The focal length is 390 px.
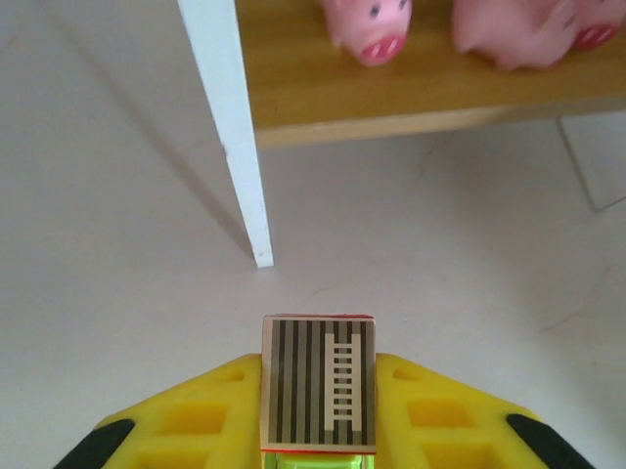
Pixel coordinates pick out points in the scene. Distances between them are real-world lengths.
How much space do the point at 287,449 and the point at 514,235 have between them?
11.30 inches

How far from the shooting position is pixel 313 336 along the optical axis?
85 millimetres

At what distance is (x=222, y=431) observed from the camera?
0.060 m

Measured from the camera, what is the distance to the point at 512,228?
308 millimetres

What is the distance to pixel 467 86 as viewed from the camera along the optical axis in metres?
0.148

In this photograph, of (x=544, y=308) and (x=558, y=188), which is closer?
(x=544, y=308)

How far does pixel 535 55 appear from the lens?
141 mm

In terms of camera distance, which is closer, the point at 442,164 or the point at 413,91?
the point at 413,91

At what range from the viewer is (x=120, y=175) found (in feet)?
0.979

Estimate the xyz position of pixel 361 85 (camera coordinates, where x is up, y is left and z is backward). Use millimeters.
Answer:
(56, -18, -144)

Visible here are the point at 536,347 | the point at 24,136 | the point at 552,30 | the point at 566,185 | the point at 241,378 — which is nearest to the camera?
the point at 241,378

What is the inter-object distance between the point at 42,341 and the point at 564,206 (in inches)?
16.07

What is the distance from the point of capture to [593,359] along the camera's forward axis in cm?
27.9

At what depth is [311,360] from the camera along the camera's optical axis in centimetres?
8.2

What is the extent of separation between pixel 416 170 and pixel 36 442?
326mm

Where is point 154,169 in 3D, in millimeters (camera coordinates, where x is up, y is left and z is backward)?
(51, 126, -302)

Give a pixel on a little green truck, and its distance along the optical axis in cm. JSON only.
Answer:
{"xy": [318, 384], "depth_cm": 8.0}

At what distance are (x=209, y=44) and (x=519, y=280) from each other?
286 millimetres
